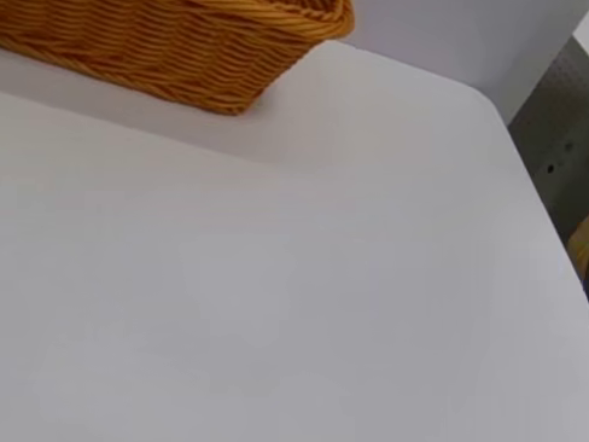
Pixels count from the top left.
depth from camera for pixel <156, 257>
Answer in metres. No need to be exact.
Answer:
0.37 metres
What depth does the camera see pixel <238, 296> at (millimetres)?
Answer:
375 millimetres
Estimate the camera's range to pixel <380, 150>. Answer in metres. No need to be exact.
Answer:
0.54 metres
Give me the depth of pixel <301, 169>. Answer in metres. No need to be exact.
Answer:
0.48 metres
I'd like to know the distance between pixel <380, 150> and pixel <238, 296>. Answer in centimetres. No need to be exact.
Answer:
20 centimetres
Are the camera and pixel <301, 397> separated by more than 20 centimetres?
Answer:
Yep
